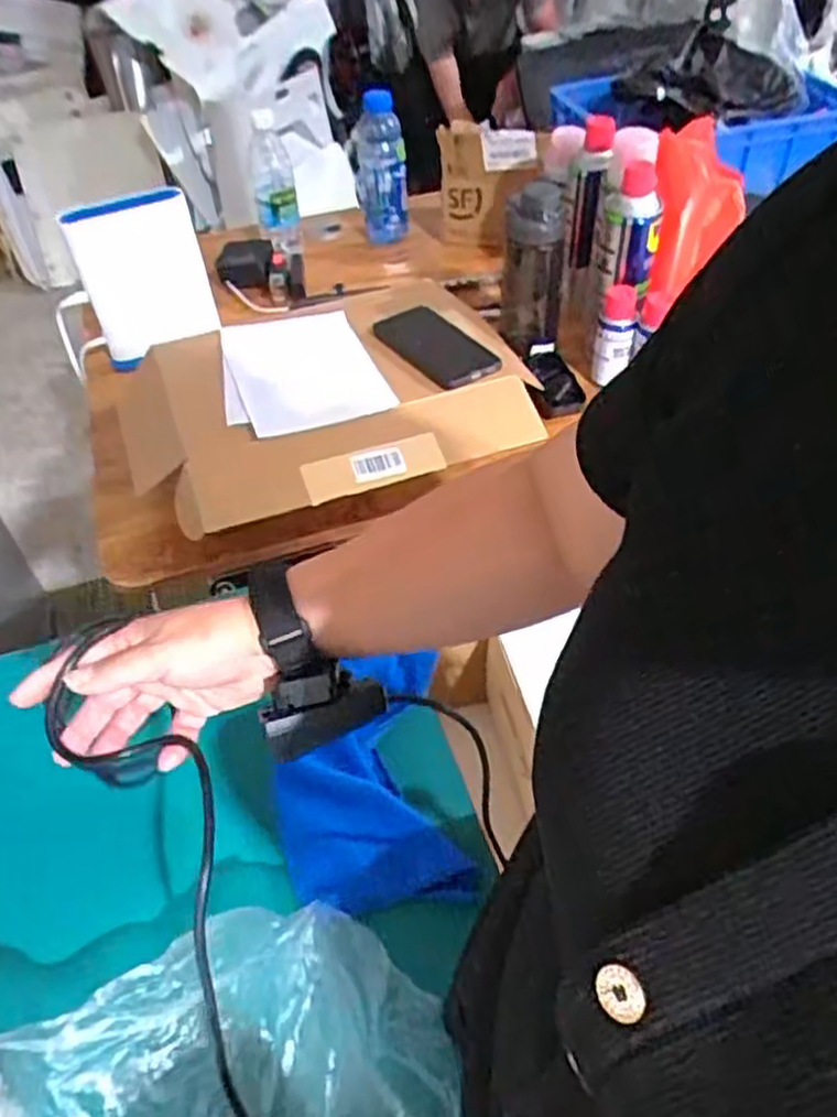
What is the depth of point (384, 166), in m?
1.10
